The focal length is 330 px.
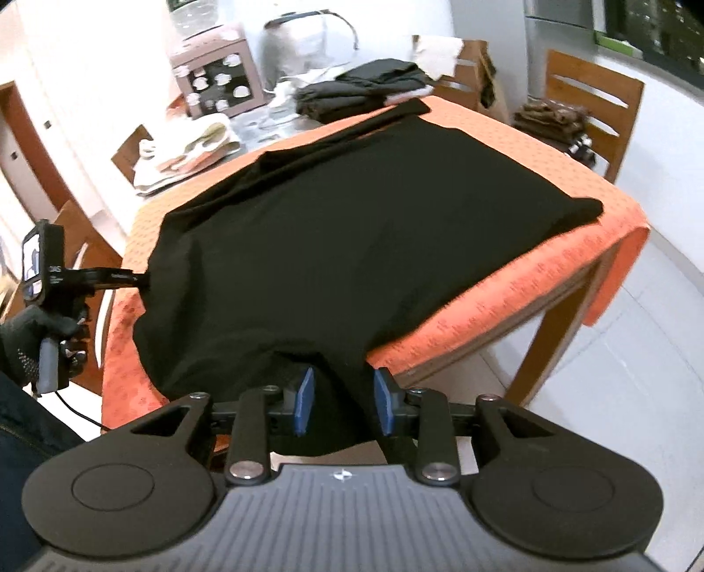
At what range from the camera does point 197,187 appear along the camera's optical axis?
628 millimetres

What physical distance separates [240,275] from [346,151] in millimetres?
324

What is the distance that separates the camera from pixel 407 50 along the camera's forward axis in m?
1.225

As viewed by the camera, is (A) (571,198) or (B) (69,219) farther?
(B) (69,219)

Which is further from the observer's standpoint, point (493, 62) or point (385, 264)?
point (493, 62)

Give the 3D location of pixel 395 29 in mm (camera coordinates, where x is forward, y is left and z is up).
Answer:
(1130, -235, 1243)

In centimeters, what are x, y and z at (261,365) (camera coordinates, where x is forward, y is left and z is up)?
(28.9, 7.7, -6.2)

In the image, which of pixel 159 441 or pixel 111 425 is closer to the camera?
pixel 159 441

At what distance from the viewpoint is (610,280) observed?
1.534 feet

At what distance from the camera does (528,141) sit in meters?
0.502

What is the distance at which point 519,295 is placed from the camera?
30.9cm

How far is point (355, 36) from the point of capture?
91.1 cm

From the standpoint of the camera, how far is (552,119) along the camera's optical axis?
2.287ft

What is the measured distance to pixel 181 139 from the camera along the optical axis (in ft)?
2.142

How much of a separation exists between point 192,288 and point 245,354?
13.0cm

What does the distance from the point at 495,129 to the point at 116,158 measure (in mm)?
985

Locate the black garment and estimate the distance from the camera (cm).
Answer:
(352, 220), 41.4 cm

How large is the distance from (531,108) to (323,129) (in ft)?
2.166
